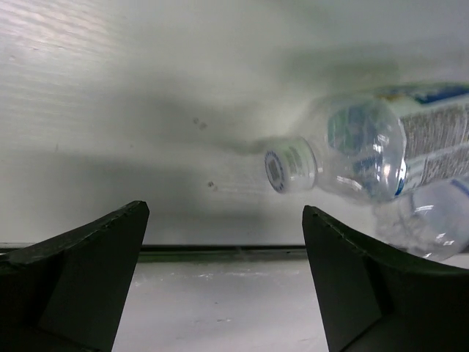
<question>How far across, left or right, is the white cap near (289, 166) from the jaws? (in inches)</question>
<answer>Just about 1.4 inches to the right.</answer>
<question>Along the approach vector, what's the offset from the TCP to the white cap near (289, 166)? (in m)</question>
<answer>About 0.021 meters.</answer>
